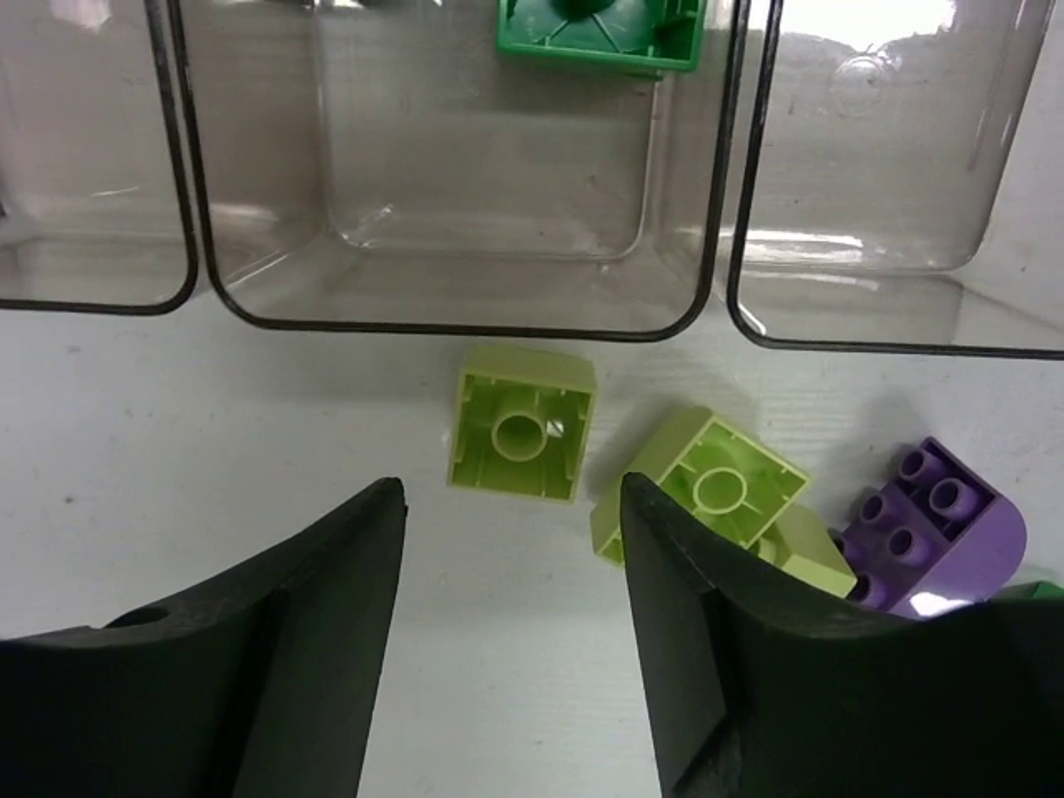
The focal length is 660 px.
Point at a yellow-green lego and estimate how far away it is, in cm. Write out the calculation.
Position in the image: (526, 399)
Edge pixels: (512, 492), (532, 350)
Size in the image = √((532 − 512)² + (492 − 350)²) = 143 px
Physical size ≈ 3.5 cm
Distance = focal length × physical size / size in the image = 660 × 3.5 / 143 = 16.2 cm
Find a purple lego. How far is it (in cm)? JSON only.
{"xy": [933, 544], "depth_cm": 15.9}
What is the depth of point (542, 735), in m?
0.225
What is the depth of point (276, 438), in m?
0.181
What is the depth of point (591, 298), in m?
0.164
